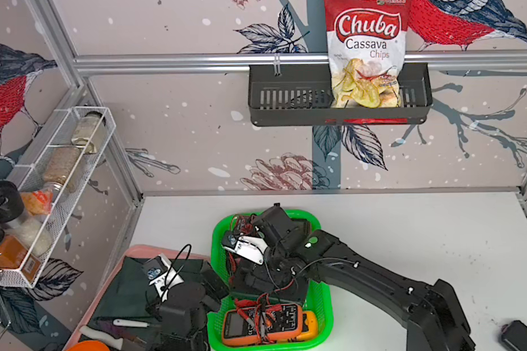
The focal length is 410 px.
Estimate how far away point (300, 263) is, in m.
0.696
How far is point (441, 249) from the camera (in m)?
1.102
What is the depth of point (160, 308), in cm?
72.8
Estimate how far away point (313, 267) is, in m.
0.693
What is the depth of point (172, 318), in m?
0.602
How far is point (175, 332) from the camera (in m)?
0.616
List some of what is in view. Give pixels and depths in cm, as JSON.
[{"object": "yellow multimeter", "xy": [309, 332], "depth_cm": 89.6}, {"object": "orange black multimeter", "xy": [267, 322], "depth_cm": 86.4}]
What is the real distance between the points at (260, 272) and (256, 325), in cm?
11.5
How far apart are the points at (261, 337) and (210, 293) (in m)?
0.164
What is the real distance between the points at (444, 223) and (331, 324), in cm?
48.8
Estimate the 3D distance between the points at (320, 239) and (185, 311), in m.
0.251
